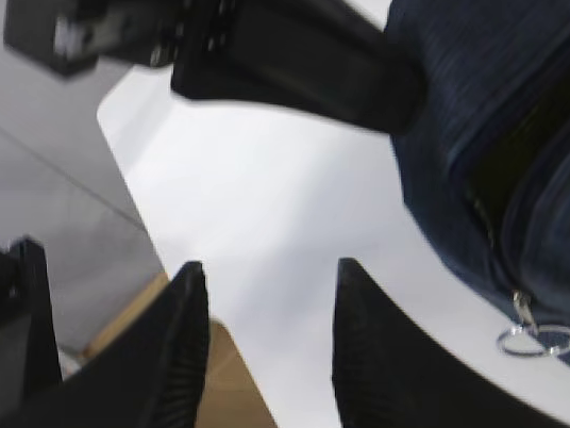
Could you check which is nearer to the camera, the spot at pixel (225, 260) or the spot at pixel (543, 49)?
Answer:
Pretty sure it's the spot at pixel (543, 49).
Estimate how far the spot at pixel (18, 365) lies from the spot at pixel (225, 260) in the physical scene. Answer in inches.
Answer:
My estimate is 8.2 inches.
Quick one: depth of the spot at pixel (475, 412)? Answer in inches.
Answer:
I'd estimate 2.6 inches.
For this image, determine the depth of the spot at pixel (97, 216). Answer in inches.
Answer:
49.3 inches from the camera.
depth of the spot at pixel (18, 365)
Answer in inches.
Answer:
Close to 18.2 inches.
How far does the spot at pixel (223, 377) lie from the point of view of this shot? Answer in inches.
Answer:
46.7 inches or so.
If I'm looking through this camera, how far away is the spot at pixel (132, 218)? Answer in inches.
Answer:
It's about 51.1 inches away.
